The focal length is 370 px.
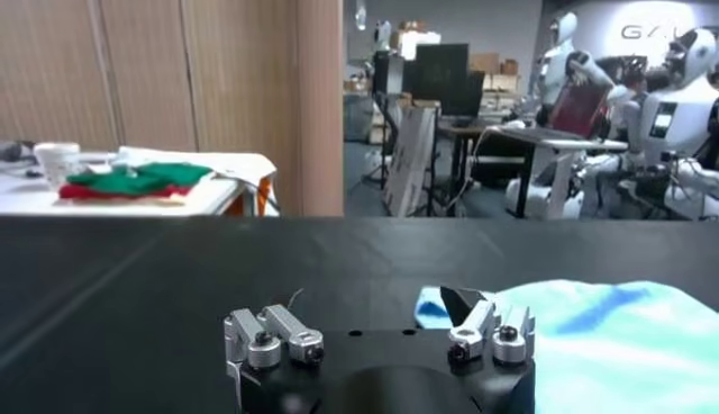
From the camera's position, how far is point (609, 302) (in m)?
0.358

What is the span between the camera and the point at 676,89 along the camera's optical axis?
165.8cm

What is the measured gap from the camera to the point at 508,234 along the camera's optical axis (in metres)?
0.599

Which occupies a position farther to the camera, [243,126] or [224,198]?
[243,126]

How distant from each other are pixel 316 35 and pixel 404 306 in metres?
1.413

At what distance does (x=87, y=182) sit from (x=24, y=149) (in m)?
0.578

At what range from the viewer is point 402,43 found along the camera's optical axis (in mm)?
6511

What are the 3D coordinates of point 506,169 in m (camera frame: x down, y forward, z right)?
(-0.405, 3.877, 1.540)

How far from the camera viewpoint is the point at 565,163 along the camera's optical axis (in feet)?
5.552

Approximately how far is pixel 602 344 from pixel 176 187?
2.311 feet

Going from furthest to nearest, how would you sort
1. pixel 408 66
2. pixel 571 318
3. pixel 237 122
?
pixel 408 66
pixel 237 122
pixel 571 318

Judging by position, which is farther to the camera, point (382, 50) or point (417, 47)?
point (382, 50)

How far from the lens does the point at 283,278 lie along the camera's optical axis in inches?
18.01

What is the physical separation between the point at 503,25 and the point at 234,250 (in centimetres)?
697.8

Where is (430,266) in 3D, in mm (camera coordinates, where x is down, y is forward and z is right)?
(78, 497, 95)

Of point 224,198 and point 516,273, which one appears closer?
point 516,273

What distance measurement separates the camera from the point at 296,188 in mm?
2028

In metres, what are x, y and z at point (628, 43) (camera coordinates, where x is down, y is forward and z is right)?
(-2.754, 6.126, 4.510)

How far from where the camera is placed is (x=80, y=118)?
1.765 metres

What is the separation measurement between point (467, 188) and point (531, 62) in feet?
12.811

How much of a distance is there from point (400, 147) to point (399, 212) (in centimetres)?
53.5

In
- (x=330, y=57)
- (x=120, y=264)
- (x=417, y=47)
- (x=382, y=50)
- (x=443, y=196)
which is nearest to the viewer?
(x=120, y=264)

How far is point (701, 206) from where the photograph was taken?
1698 millimetres
